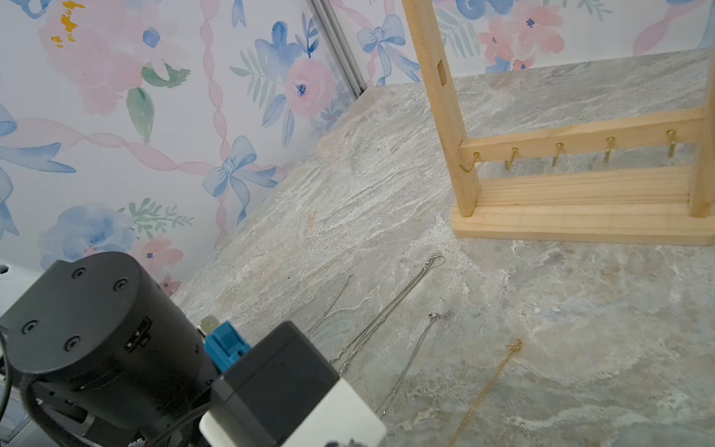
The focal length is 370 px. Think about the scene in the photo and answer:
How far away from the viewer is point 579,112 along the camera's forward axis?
0.517 meters

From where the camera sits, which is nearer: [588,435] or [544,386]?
[588,435]

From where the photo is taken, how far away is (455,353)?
359 mm

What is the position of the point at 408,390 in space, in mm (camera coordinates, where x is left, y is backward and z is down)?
(-49, -354, 154)

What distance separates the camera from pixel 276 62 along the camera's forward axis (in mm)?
852

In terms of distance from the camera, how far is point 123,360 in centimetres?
14.7

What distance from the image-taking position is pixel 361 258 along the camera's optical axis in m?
0.522

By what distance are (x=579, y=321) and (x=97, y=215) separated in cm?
75.7

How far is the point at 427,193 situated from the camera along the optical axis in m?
0.550

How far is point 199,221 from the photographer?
2.595 feet

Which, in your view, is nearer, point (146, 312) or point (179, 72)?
point (146, 312)

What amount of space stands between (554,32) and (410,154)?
0.285 meters

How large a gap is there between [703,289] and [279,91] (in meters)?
0.801

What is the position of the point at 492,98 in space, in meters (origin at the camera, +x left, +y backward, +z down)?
(-0.227, -0.645, -0.194)

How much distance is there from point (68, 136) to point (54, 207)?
0.115 m

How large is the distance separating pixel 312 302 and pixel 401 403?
0.199 m

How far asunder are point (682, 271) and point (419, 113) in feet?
1.634

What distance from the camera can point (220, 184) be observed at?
0.808 m

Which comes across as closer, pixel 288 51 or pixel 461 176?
pixel 461 176

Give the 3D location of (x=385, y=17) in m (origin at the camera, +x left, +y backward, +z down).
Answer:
(-0.058, -0.808, -0.400)

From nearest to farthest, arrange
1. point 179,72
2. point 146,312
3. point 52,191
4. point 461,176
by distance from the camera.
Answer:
point 146,312 < point 461,176 < point 52,191 < point 179,72

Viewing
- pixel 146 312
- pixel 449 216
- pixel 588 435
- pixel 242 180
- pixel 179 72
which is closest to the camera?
pixel 146 312

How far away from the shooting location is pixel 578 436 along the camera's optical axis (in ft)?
0.883
